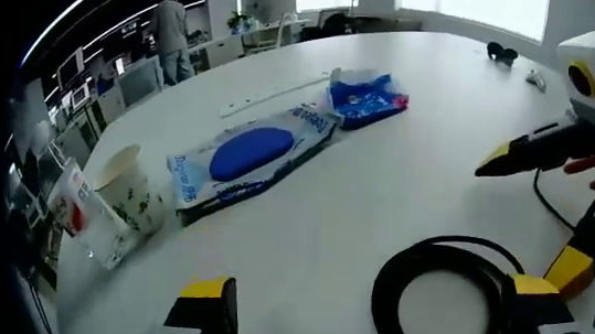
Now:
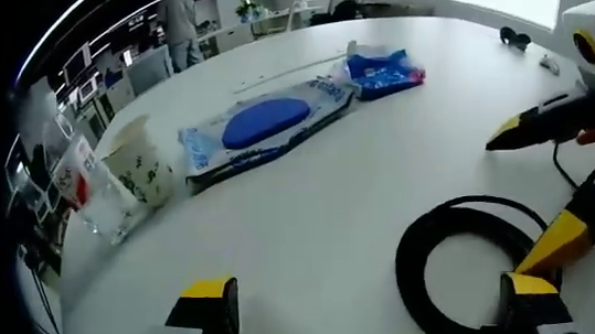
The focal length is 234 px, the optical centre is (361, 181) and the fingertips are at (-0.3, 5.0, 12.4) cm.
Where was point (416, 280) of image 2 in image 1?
[391, 316]
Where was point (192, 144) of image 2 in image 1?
[181, 176]
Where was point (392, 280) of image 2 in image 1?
[369, 313]
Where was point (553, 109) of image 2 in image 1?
[543, 137]
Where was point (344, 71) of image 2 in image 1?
[328, 99]
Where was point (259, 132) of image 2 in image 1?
[246, 164]
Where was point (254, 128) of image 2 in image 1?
[240, 159]
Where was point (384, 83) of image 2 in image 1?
[367, 111]
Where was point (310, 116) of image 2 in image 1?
[294, 148]
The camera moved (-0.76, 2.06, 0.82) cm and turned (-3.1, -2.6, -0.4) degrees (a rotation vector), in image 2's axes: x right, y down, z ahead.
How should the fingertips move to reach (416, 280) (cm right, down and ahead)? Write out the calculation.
In image 1: (391, 316)
Lens distortion: too large to triangulate
Estimated depth ≈ 12.7 cm
Right of the camera ≈ 3.2 cm
Down from the camera ≈ 5.9 cm
From the fingertips = (right, down, depth) − fingertips = (3.2, 5.9, 12.7) − (-0.3, 5.0, 12.4) = (3.5, 0.9, 0.3) cm
Between the fingers? maybe
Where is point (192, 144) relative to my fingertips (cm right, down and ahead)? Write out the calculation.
In image 1: (181, 176)
Lens distortion: too large to triangulate
Estimated depth ≈ 20.6 cm
Right of the camera ≈ -18.7 cm
Down from the camera ≈ -4.0 cm
From the fingertips = (right, down, depth) − fingertips = (-18.7, -4.0, 20.6) − (-0.3, 5.0, 12.4) = (-18.4, -9.0, 8.2) cm
Between the fingers? no
